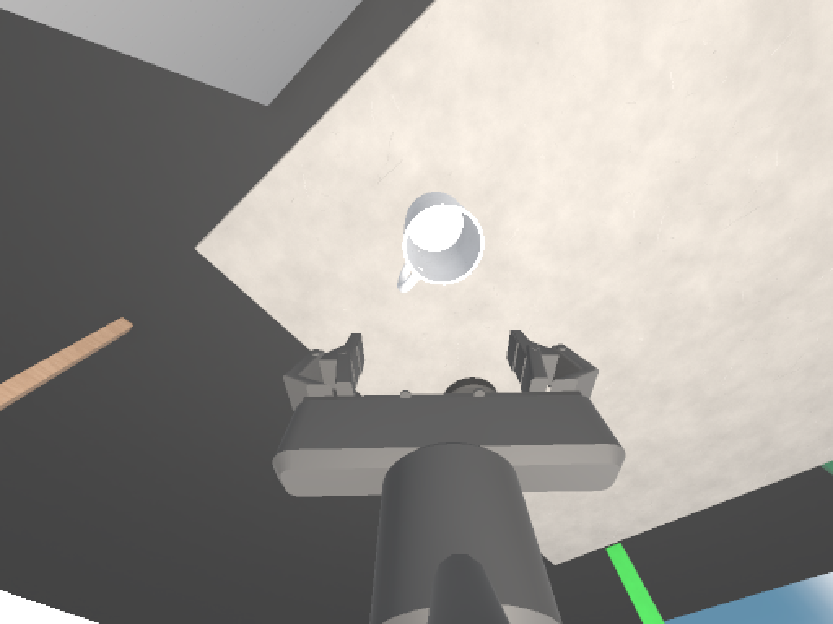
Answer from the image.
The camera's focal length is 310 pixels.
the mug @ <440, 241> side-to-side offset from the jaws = right by 1.8 cm
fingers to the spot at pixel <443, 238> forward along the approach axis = 21.7 cm
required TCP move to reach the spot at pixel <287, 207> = left by 16.4 cm / up by 4.4 cm / forward by 22.0 cm
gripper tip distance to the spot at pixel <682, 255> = 40.2 cm
